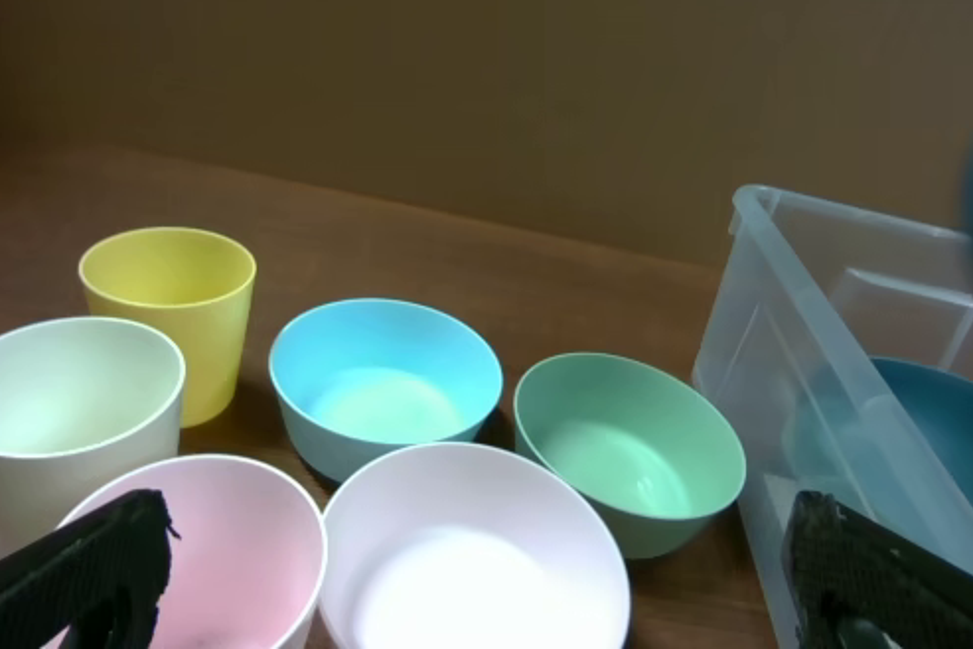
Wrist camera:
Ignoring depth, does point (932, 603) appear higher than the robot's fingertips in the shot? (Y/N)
N.
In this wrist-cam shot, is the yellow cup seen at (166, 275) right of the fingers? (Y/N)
N.
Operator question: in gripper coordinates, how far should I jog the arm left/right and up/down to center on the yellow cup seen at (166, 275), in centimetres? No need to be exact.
Left 16 cm; down 7 cm.
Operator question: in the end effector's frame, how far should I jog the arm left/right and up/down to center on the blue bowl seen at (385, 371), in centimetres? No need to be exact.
Left 6 cm; down 14 cm.
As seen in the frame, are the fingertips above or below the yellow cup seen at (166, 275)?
Below.
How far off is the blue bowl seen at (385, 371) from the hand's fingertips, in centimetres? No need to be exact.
30 cm.
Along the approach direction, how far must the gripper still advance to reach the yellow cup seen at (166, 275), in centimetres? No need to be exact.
23 cm.
